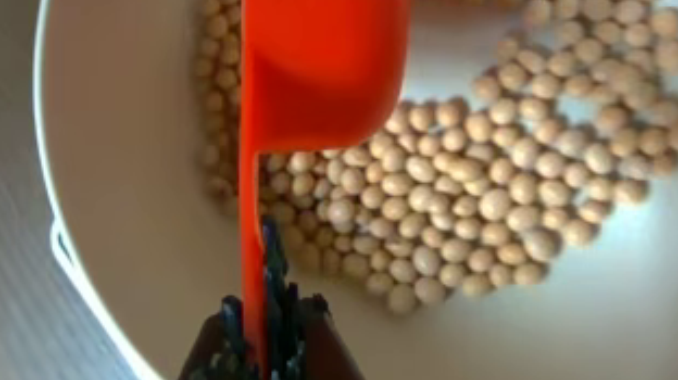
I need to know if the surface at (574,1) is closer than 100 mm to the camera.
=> no
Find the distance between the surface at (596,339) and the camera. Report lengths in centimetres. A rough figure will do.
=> ~16 cm
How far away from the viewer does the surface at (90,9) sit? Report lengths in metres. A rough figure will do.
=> ~0.16 m
